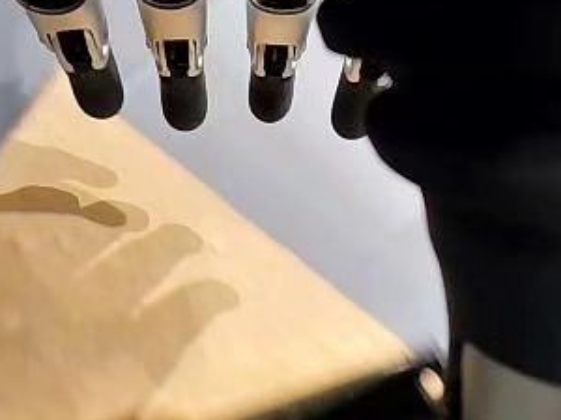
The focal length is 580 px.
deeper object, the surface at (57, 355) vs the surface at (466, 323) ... The surface at (57, 355).
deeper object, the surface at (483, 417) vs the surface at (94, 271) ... The surface at (94, 271).
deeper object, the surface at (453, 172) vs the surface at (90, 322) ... The surface at (90, 322).
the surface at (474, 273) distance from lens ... 67 millimetres.
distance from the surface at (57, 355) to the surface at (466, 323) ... 122 millimetres.
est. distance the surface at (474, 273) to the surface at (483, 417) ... 22 millimetres.
